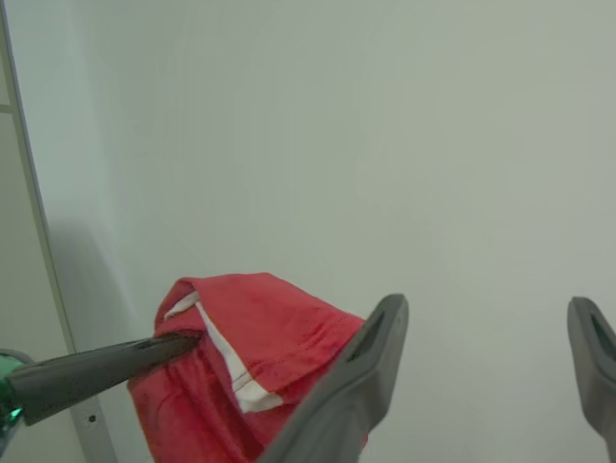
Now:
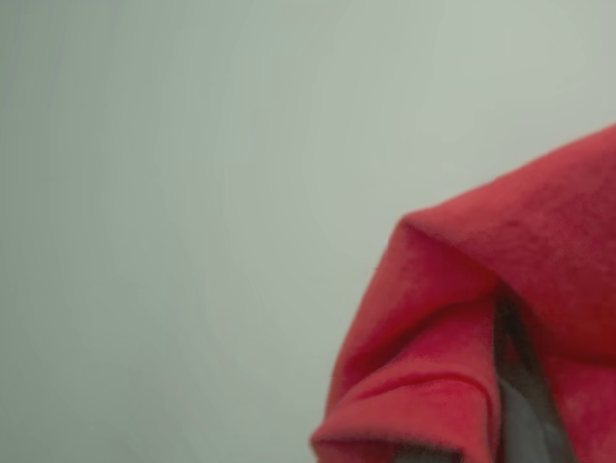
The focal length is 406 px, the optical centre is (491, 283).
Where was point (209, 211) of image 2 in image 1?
[455, 159]
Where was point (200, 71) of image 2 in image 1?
[436, 16]
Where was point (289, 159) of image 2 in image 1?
[526, 92]
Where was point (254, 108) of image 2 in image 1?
[488, 43]
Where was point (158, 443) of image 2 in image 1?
[423, 380]
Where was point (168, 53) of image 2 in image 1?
[406, 4]
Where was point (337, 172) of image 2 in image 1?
[577, 98]
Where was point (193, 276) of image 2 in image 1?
[444, 225]
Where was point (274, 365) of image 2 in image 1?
[520, 310]
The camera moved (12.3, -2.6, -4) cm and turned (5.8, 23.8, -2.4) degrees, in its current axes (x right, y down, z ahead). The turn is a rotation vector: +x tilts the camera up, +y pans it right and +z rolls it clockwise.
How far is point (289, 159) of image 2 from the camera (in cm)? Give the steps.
In image 1: (526, 92)
Lens distortion: small
With the camera's turn undone = (526, 92) rotated by (-5.8, -23.8, 2.4) degrees = (362, 131)
Shift in x = 362 - 289 = 73 px
Pixels from centre = 362 - 491 = -129 px
Depth = (focal length × move right - pixels from centre × move ahead) / shift = (406 × 12.3 - (-129) × (-4)) / 73 = (4993.8 - 516) / 73 = 4477.8 / 73 = 61.3 cm
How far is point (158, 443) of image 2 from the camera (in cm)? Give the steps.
In image 1: (423, 380)
Lens distortion: too large to triangulate
Estimated depth ≈ 61.2 cm
